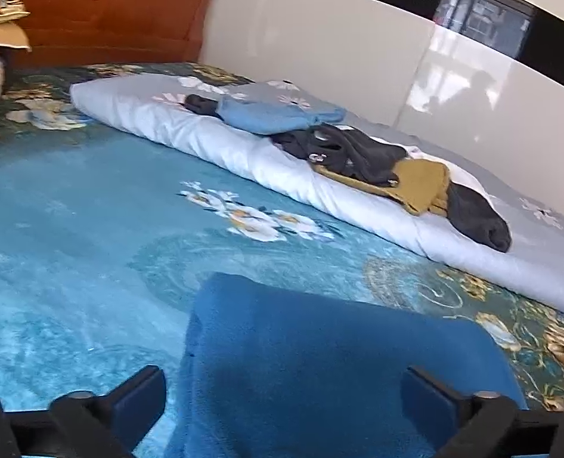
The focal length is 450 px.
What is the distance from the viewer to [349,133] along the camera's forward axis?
0.853m

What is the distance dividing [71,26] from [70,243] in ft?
3.349

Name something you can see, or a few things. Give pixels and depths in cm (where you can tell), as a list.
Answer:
- floral bedspread (14, 252): 37.2 cm
- folded dark blue fleece garment (330, 377)
- white wardrobe (402, 43): 185.0 cm
- light blue quilt (550, 246)

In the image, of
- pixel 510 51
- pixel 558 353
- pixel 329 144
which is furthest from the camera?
pixel 510 51

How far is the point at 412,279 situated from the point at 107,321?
0.422 m

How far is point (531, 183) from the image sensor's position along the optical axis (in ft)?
6.018

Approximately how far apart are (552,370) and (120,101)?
84.8 centimetres

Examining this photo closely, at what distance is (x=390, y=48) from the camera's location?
1.873 metres

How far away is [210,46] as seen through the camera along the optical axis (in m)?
2.105

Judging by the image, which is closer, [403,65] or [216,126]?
[216,126]

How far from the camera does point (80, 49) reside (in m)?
1.207

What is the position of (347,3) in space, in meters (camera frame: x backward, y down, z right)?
(-1.866, -1.051, 0.299)

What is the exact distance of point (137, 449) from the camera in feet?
0.788

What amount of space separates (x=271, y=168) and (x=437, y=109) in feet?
4.676

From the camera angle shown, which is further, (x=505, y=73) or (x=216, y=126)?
(x=505, y=73)

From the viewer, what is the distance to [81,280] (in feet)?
1.225

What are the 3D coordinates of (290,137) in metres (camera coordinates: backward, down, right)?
(-0.837, -0.174, 0.016)

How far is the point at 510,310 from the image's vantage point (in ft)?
2.032
